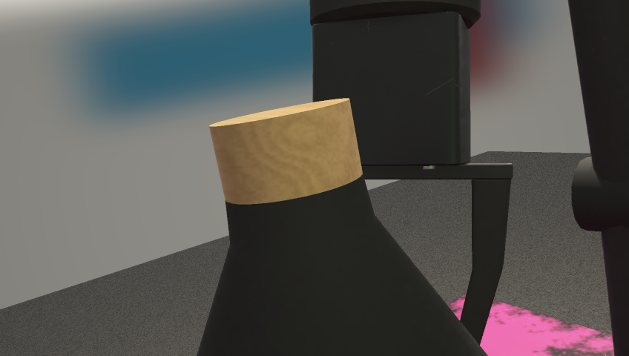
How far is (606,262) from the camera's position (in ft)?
1.478

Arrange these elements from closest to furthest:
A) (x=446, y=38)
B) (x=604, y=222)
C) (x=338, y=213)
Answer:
(x=338, y=213), (x=446, y=38), (x=604, y=222)

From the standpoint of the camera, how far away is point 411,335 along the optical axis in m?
0.115

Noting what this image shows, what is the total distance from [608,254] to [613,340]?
0.238 ft

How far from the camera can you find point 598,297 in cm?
249.8

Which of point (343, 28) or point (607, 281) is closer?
point (343, 28)

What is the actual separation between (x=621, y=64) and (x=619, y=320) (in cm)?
18.9

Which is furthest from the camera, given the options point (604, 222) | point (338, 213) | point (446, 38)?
point (604, 222)

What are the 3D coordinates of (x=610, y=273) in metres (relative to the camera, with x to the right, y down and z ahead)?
(0.220, 0.071, 0.449)

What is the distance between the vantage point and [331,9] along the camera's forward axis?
23.0 cm

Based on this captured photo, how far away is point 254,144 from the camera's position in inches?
4.48

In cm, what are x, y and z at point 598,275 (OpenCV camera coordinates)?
(127.8, 43.9, 271.3)

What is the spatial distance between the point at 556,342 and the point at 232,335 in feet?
1.930

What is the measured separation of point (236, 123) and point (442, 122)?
12.6 cm

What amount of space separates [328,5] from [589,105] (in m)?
0.266

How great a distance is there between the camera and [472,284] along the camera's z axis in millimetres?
236

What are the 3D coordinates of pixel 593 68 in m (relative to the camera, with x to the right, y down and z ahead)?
(0.189, -0.074, 0.408)

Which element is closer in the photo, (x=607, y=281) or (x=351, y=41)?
(x=351, y=41)

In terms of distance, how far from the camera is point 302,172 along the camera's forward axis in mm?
114

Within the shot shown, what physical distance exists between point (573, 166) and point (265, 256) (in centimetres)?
516.4

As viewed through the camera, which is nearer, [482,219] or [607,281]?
[482,219]

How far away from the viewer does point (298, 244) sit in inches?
4.55

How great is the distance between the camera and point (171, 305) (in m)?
3.381
